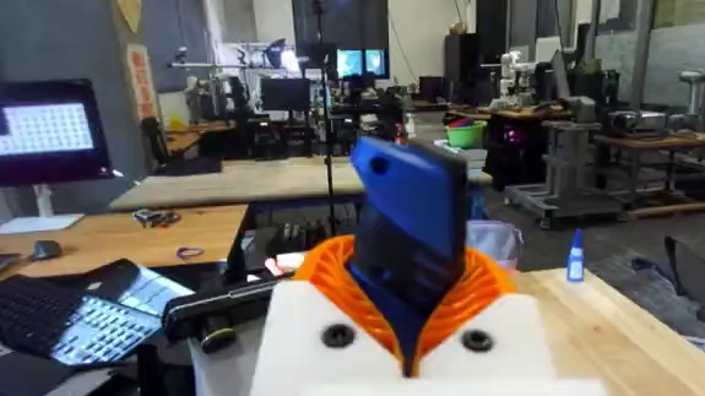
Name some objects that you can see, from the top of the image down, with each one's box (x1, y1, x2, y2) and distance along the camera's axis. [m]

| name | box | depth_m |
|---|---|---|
| black speaker | [444, 33, 481, 82] | 5.567 |
| computer monitor | [552, 49, 571, 99] | 3.894 |
| computer monitor | [261, 78, 310, 112] | 3.969 |
| computer monitor | [0, 80, 113, 234] | 1.580 |
| blue glue bottle | [566, 228, 584, 282] | 0.947 |
| black computer mouse | [29, 240, 63, 261] | 1.340 |
| black keyboard | [0, 276, 161, 365] | 0.771 |

